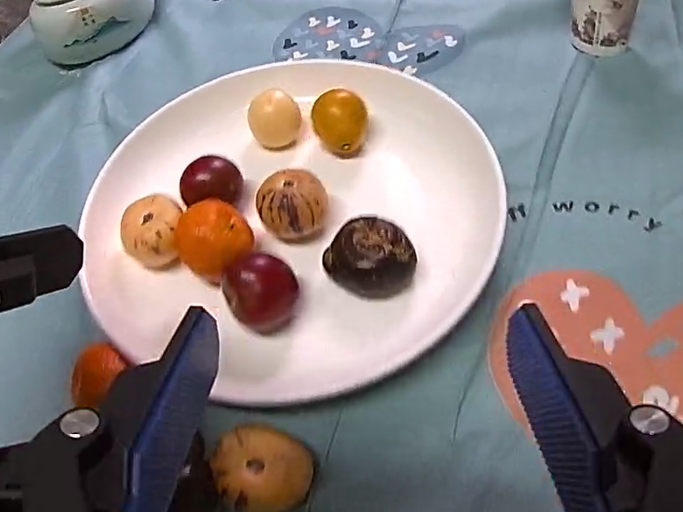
Input: Moving the tan speckled fruit near (262, 469) and the paper cup only sideways so that one eclipses the other as seen from the camera, which does the eclipsing, the paper cup or the tan speckled fruit near (262, 469)?
Output: The tan speckled fruit.
Input: Scanning the image like a line of English text, which would you come to first, the lidded ceramic jar or the paper cup?
Output: The lidded ceramic jar.
Input: Were this image turned on its side clockwise, would the lidded ceramic jar be shown above or below the tan speckled fruit near (262, 469)?
Output: Above.
Input: To start with the leftmost of the two items in the image, which should the arm pick up, the tan speckled fruit near (262, 469) or the paper cup?
Output: The tan speckled fruit.
Input: If pixels are streamed from the bottom row upward, does the lidded ceramic jar arrive before the tan speckled fruit near (262, 469)?
Output: No.
